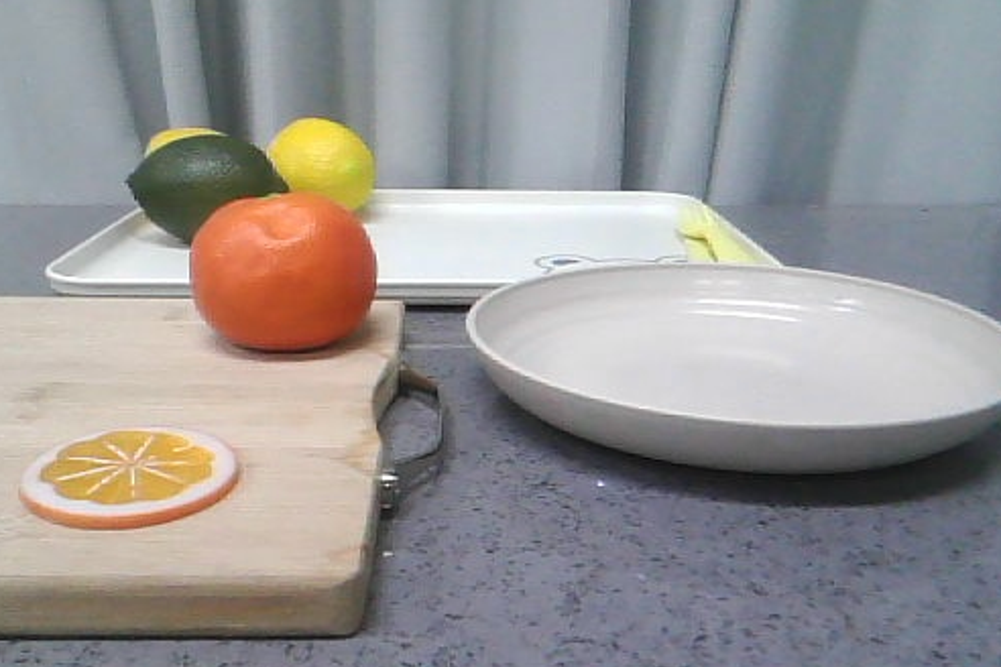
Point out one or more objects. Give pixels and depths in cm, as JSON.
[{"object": "grey curtain", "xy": [741, 90], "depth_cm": 73.3}]
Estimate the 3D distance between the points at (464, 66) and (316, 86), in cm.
12.1
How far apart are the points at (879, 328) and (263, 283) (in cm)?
25.4
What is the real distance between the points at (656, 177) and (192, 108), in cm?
35.0
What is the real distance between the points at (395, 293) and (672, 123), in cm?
36.4
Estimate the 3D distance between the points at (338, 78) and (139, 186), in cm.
28.8
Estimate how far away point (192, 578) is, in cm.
23.1
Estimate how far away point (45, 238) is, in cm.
76.6
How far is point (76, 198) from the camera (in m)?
0.76
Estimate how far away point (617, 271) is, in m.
0.46
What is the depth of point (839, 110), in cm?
80.1
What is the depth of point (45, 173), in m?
0.75
